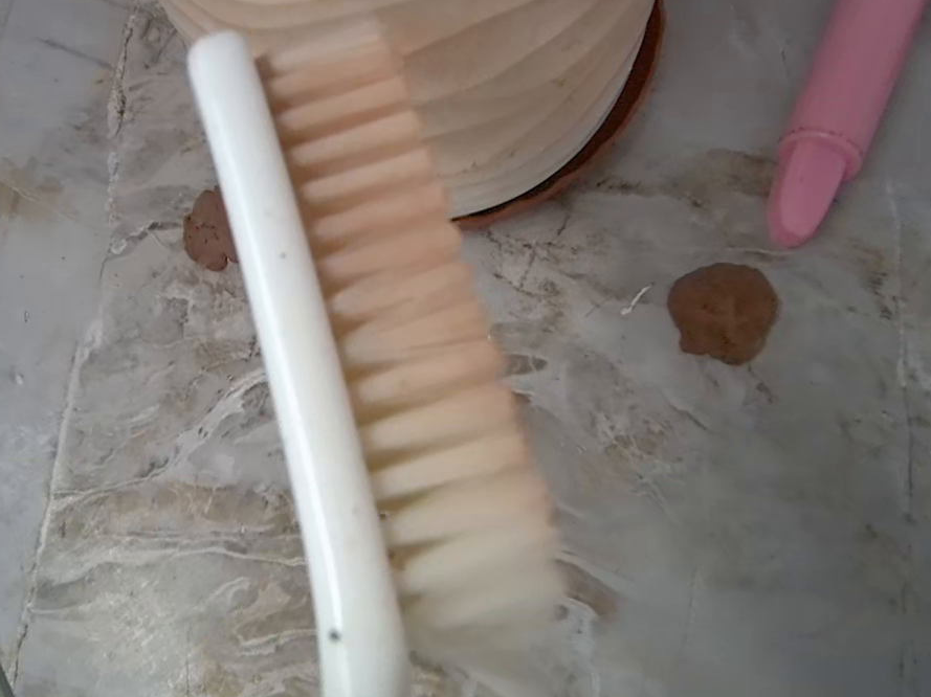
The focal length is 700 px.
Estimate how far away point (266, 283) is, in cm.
9.0
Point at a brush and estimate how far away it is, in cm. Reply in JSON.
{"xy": [422, 500], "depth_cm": 8.9}
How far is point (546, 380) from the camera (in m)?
0.30
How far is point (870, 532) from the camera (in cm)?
26.3
